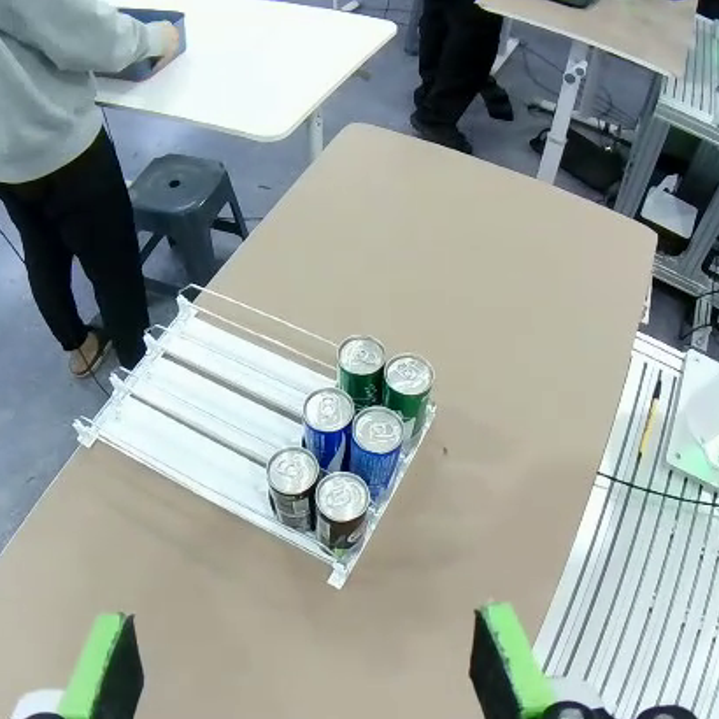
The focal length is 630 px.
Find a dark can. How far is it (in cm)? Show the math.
Pixel: (330, 411)
Opposite edges: (304, 429), (349, 429)
Apparent size = 349 - 304 = 45 px
Real size ~ 4.5 cm
Depth = focal length * real size / apparent size = 630 * 4.5 / 45 = 63.0 cm
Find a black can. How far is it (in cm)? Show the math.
Pixel: (291, 470)
Opposite edges: (269, 489), (314, 489)
Apparent size = 314 - 269 = 45 px
Real size ~ 4.4 cm
Depth = focal length * real size / apparent size = 630 * 4.4 / 45 = 61.6 cm
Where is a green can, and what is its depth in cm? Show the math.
Pixel: (362, 353)
Opposite edges: (339, 372), (383, 372)
Apparent size = 383 - 339 = 44 px
Real size ~ 4.5 cm
Depth = focal length * real size / apparent size = 630 * 4.5 / 44 = 64.4 cm
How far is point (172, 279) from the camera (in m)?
2.058
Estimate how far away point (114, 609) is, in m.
0.672
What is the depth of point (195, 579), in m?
0.688
